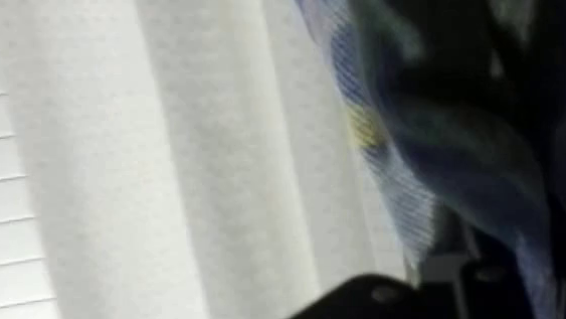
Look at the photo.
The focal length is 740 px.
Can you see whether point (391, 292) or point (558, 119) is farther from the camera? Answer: point (558, 119)
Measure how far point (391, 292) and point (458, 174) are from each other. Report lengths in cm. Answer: about 3.2 centimeters
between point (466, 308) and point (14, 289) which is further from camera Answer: point (14, 289)
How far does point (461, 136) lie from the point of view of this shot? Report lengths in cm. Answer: about 13.9 centimeters
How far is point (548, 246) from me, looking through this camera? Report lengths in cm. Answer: about 13.8 centimeters
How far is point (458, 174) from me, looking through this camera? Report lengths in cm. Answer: about 13.8 centimeters
